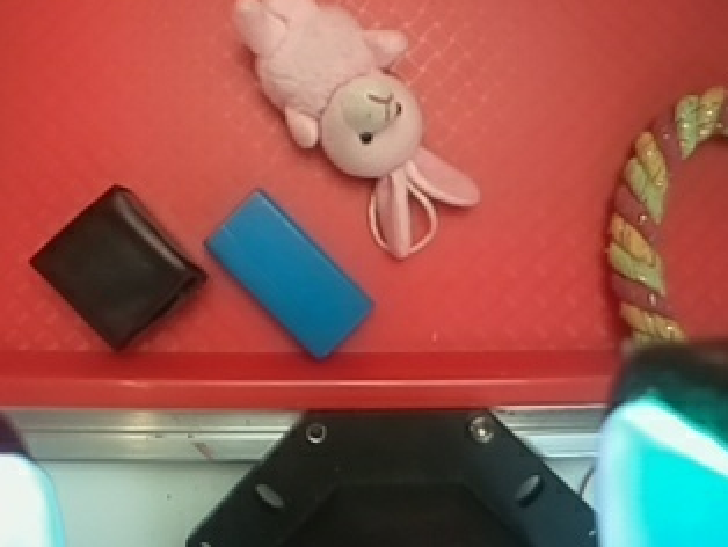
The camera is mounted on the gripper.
<question>What's the as-the-crow-flies distance from the pink bunny at pixel (351, 112) to the point at (277, 309), in metres?</question>
<answer>0.077</answer>
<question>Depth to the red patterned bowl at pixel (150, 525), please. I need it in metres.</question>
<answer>No red patterned bowl in view</answer>
